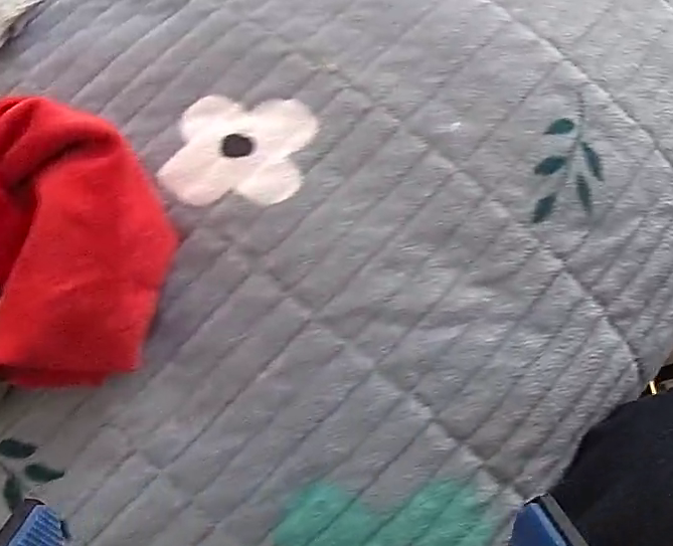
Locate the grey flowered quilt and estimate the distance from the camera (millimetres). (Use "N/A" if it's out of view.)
(x=400, y=224), 211 mm
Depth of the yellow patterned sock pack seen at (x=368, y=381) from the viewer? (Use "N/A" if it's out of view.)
N/A
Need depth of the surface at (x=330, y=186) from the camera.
213 mm
